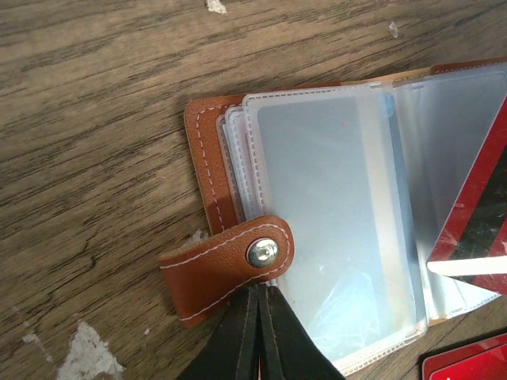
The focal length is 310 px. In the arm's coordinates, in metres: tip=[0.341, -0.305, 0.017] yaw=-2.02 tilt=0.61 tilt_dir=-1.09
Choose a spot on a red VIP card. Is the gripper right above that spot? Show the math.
Red VIP card: at (486, 366)
Spot straight below the gripper: (250, 299)
Offset right in the image ~ 0.116 m
Offset up in the image ~ -0.045 m
Image right, in the arm's axes = (cos(yaw), sin(yaw)) = (cos(-2.02), sin(-2.02)) = (-0.434, -0.901)
Image up, in the arm's axes = (-sin(yaw), cos(yaw)) = (0.901, -0.434)
Move = offset right * image right + offset up * image up = 0.116 * (-0.434, -0.901) + (-0.045) * (0.901, -0.434) = (-0.091, -0.085) m
Goal = tip + move = (0.341, -0.305) + (-0.091, -0.085) = (0.250, -0.390) m
Distance to move = sqrt((-0.091)**2 + (-0.085)**2) = 0.125 m
Lined up (within 0.02 m)? 0.125 >= 0.02, so no
